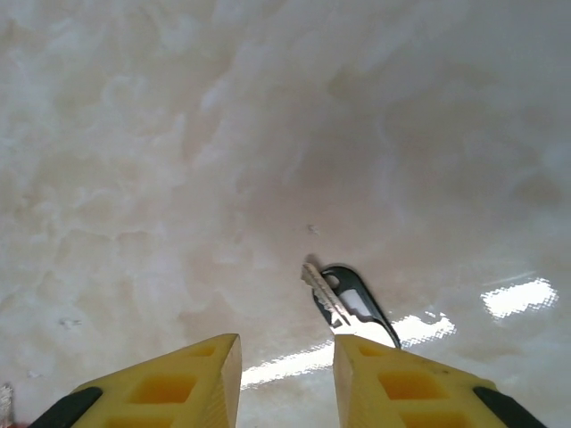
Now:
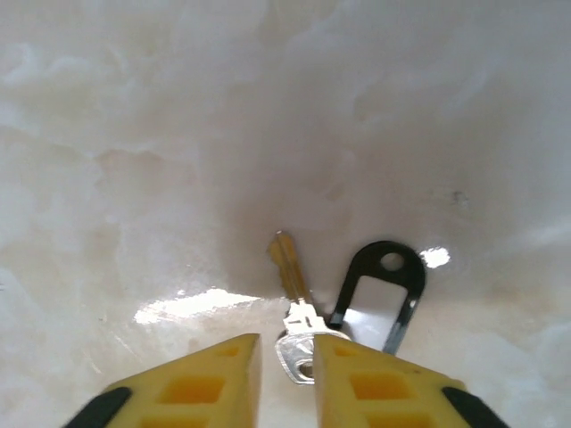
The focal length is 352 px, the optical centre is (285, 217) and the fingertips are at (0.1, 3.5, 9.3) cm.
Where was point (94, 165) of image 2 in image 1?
[115, 243]
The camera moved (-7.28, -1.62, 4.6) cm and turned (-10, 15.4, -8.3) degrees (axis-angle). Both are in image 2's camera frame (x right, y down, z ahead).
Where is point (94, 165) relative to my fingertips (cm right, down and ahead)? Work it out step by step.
Match in image 1: (115, 243)
Lens distortion: small
Without the rotation = (115, 243) rotated by (10, -15.4, 8.3) degrees = (-23, 142)
Disparity in x = -23 - 94 = -117 px
Pixels from centre = -23 - 285 = -308 px
Depth = (focal length * move right - pixels from centre * move ahead) / disparity = (352 * (-7.28) - (-308) * 4.6) / (-117) = (-2562.56 - (-1416.8)) / (-117) = -1145.76 / (-117) = 9.8 cm
Right of the camera = (x - centre x) * depth / focal length = (94 - 285) * 9.8 / 352 = -5.3 cm
Down from the camera = (y - centre y) * depth / focal length = (165 - 217) * 9.8 / 352 = -1.4 cm
Offset = (right, down, depth) - fingertips = (-5.3, -1.4, 9.8) - (0.1, 3.5, 9.3) = (-5.4, -4.9, 0.5) cm
Between the fingers? no
